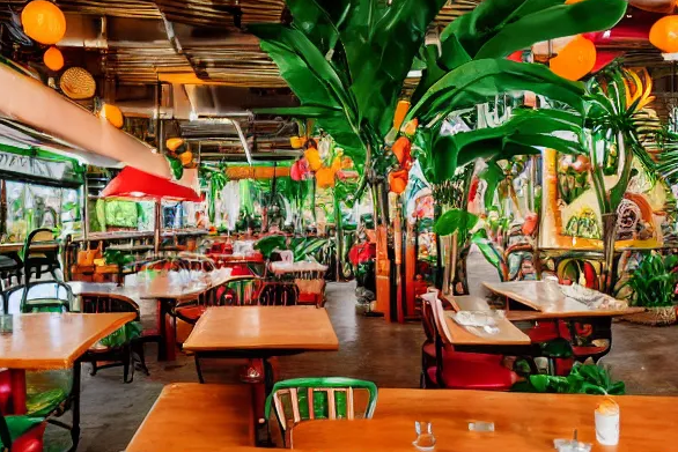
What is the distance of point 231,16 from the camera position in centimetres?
382

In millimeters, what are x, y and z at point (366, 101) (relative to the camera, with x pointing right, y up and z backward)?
(82, 370, -1457)

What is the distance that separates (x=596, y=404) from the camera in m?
1.75

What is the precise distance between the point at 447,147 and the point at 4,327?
8.69 feet

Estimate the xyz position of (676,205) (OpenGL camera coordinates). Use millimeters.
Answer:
(5468, 337, -7664)

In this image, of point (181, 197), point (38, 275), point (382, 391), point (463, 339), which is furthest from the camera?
point (38, 275)

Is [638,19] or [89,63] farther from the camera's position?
[89,63]

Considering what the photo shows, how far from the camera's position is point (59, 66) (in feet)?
15.5

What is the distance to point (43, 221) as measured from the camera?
1180 centimetres

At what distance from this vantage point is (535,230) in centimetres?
827

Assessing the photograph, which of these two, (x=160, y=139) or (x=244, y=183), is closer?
(x=160, y=139)

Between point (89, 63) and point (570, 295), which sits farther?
point (89, 63)

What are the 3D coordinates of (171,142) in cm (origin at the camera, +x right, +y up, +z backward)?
(-259, 131, -793)

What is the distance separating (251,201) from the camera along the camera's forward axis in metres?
17.7

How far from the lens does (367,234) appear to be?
855cm

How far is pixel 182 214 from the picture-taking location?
1800 centimetres

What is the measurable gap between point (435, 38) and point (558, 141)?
3.47 meters

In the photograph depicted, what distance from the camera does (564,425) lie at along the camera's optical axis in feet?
5.19

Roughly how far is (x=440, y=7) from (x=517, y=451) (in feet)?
4.18

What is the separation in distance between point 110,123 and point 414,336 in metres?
4.49

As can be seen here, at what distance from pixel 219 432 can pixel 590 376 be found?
1771 mm

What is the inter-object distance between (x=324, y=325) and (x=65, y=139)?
3.77m

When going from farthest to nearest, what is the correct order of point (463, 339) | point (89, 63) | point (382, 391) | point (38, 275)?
point (38, 275)
point (89, 63)
point (463, 339)
point (382, 391)
